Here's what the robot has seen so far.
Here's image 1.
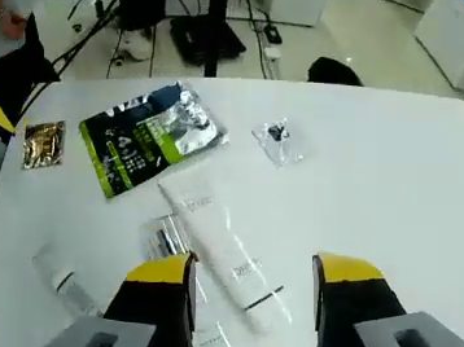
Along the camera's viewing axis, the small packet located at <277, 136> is 13.3 inches out.
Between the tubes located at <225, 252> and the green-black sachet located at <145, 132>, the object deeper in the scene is the green-black sachet.
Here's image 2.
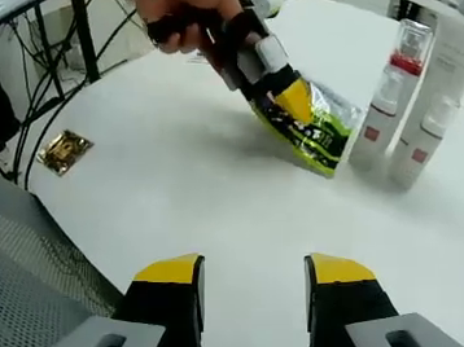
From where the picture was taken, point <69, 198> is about 10.0 inches away.
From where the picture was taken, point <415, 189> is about 10.5 inches away.
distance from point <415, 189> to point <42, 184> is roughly 17.0 inches
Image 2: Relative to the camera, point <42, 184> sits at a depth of 10.3 inches.
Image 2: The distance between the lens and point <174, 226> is 9.5 inches.
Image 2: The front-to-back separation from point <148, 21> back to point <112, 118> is 4.8 inches.
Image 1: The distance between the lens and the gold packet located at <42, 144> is 11.2 inches.
